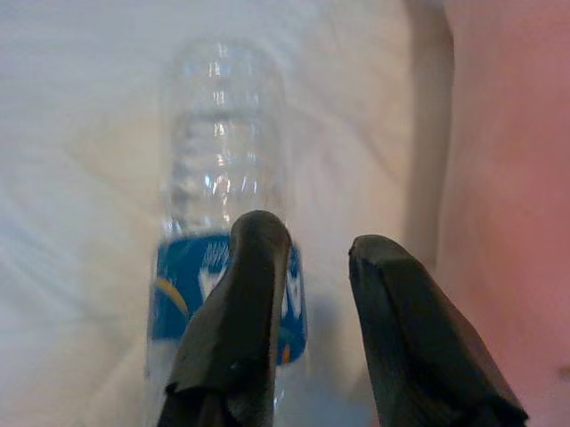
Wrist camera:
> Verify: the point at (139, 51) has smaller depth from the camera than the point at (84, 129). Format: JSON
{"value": false}
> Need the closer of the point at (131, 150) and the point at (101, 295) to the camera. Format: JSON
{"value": "point at (101, 295)"}
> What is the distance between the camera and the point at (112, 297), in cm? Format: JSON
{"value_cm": 15.5}
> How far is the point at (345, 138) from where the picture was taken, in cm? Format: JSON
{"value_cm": 21.8}
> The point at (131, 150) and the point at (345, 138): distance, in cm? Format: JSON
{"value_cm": 12.0}
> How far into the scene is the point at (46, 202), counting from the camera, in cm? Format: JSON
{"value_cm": 17.3}
